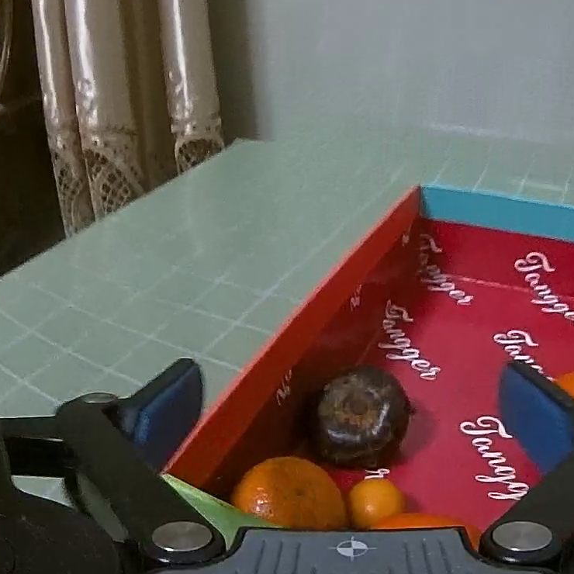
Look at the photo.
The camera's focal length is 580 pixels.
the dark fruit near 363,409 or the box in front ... dark fruit
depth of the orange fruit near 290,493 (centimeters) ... 17.2
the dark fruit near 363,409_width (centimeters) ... 3.7
